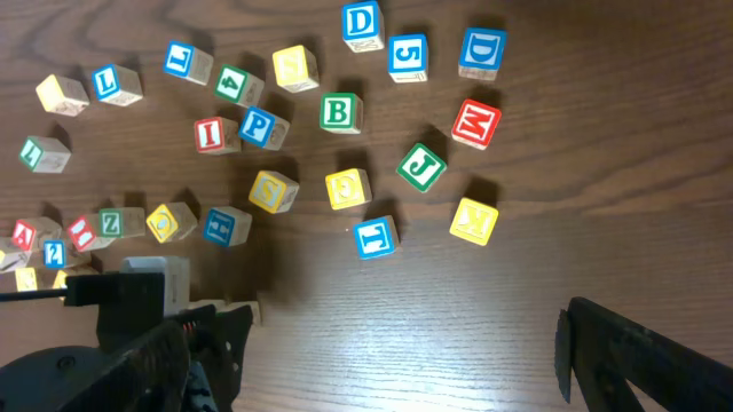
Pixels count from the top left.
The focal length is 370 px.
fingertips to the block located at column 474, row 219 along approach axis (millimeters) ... 189
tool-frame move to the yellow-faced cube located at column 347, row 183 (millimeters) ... left 15, then down 44, then forward 223
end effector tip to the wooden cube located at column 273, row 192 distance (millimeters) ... 257
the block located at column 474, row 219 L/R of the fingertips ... right
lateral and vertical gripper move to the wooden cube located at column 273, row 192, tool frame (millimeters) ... left 83, then down 59
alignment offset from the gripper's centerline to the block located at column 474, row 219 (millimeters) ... right 86, then down 60
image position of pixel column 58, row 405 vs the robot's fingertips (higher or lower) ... lower
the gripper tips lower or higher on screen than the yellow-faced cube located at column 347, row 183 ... lower
